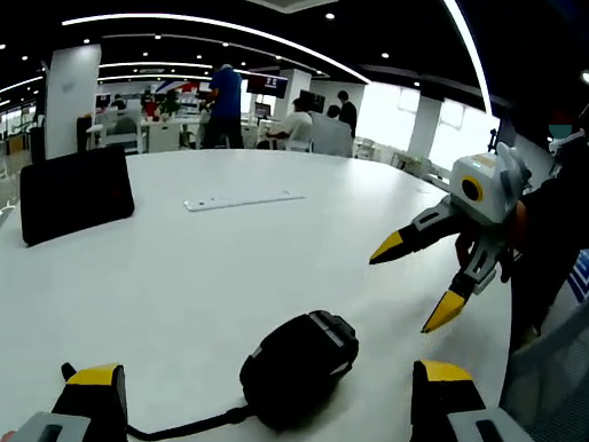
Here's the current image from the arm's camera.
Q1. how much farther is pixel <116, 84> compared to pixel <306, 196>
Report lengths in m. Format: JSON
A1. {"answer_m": 3.604}

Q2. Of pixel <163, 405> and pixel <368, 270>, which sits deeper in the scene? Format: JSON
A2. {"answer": "pixel <368, 270>"}

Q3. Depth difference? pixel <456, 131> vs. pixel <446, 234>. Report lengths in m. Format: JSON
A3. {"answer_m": 3.984}

